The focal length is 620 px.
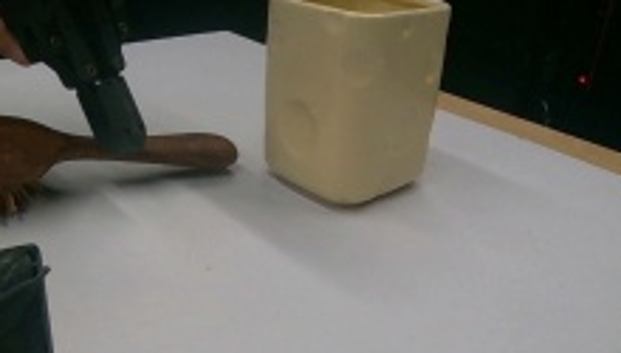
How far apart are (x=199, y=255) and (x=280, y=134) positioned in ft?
0.323

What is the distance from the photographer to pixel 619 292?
30.3 centimetres

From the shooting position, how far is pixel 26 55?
303mm

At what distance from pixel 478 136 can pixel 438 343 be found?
259 millimetres

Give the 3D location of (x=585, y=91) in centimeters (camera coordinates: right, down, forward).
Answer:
(88.8, -27.0, 203.7)

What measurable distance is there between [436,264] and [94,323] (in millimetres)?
168

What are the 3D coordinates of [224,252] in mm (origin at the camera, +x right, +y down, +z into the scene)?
(-44, 39, 310)

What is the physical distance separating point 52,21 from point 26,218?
0.344 ft

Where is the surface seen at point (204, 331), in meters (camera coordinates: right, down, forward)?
(-0.045, 0.066, 0.254)

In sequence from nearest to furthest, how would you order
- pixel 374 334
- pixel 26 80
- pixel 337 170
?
pixel 374 334
pixel 337 170
pixel 26 80

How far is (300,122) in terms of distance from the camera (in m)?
0.353

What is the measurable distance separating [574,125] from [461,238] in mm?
1902

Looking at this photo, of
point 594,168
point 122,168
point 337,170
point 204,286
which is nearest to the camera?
point 204,286

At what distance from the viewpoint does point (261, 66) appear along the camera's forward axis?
61.1 cm

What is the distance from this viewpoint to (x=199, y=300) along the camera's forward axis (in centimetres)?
27.2

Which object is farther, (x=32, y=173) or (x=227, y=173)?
(x=227, y=173)

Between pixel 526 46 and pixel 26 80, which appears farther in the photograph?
pixel 526 46

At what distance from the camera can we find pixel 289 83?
0.350m

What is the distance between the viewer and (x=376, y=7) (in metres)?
0.386

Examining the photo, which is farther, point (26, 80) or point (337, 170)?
point (26, 80)

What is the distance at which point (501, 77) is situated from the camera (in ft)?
5.541

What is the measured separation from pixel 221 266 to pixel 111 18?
14.7 centimetres

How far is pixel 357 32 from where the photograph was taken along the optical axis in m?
0.312
